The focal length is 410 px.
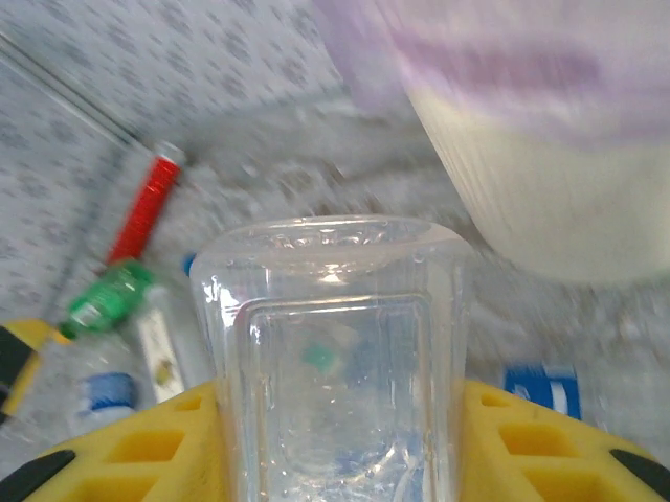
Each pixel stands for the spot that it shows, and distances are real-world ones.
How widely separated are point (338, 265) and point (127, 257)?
614mm

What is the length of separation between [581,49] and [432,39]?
0.050m

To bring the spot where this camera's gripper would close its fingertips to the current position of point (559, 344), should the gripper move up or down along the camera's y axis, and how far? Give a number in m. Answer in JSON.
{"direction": "down", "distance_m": 0.041}

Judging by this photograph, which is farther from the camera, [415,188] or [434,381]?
[415,188]

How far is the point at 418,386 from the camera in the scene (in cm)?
8.2

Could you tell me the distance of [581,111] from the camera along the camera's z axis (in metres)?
0.147

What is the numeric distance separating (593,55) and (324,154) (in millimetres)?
437

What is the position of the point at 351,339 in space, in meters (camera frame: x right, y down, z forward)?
(0.003, 0.017, 0.080)

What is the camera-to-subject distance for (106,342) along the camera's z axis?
585 mm

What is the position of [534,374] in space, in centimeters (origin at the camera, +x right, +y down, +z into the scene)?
(13.7, 8.6, 28.2)

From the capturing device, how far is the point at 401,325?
0.265 ft

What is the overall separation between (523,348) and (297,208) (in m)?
0.309

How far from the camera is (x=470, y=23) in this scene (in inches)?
5.33

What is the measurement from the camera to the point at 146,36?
59.0 cm

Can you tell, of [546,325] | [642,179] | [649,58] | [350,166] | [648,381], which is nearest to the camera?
[649,58]

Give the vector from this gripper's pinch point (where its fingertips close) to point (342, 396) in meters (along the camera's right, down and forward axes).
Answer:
(0.000, -0.006, -0.012)

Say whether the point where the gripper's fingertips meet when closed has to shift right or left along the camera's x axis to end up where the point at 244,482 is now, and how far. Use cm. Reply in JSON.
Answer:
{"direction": "left", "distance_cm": 1.8}

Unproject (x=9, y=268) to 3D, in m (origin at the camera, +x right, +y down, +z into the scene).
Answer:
(-0.535, 0.028, 0.663)

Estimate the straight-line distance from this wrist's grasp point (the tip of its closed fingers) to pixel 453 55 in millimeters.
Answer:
132

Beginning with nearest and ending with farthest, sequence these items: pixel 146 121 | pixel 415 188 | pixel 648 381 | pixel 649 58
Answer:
pixel 649 58, pixel 648 381, pixel 415 188, pixel 146 121

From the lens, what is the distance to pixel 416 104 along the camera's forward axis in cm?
20.4

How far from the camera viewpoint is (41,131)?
0.703 m

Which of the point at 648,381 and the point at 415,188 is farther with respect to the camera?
the point at 415,188

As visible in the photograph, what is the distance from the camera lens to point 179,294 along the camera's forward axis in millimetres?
558

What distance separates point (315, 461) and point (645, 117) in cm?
15.6

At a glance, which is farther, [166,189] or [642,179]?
[166,189]

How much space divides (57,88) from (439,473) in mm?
877
